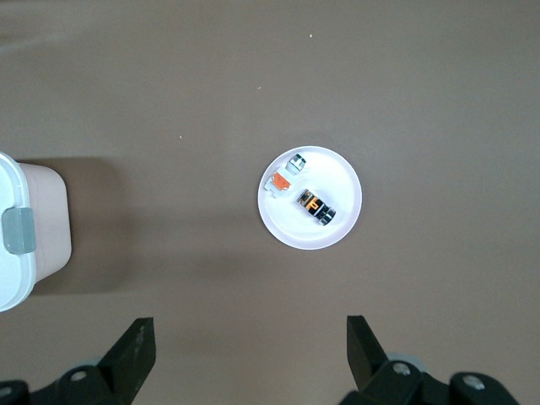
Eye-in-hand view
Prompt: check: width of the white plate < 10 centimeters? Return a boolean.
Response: False

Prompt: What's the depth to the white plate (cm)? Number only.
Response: 59

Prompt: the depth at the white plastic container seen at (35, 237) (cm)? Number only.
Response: 49

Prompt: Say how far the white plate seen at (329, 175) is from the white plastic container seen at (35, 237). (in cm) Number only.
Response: 48

